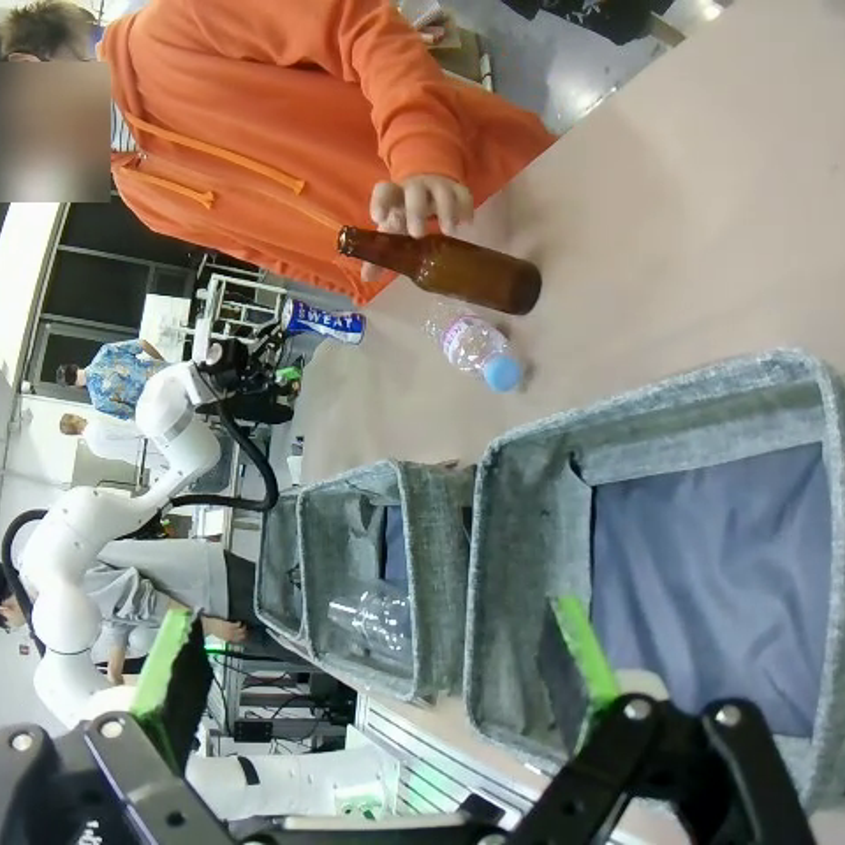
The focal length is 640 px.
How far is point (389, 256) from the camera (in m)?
0.543
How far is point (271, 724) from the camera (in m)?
2.417
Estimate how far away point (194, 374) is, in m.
1.037
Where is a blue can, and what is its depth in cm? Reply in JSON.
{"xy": [344, 326], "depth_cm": 103.3}
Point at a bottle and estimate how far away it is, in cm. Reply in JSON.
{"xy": [453, 268], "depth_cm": 54.1}
